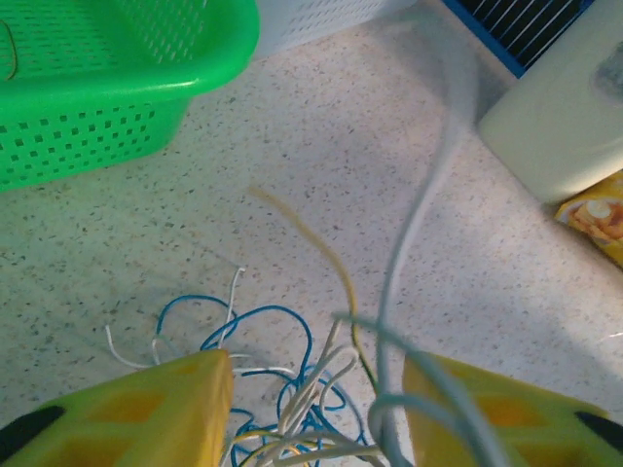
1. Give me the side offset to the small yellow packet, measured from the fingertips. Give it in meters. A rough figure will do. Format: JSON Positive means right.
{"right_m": 0.26}
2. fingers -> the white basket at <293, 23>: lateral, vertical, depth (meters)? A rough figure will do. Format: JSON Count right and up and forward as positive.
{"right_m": -0.02, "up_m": 0.08, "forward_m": 0.27}
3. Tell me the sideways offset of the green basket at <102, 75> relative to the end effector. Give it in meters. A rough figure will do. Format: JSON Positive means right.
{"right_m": -0.08}
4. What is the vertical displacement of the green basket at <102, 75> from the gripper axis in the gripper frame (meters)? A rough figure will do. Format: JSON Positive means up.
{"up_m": 0.06}
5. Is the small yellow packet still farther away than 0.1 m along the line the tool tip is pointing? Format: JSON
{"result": true}
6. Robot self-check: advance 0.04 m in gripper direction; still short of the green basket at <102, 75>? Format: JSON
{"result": true}
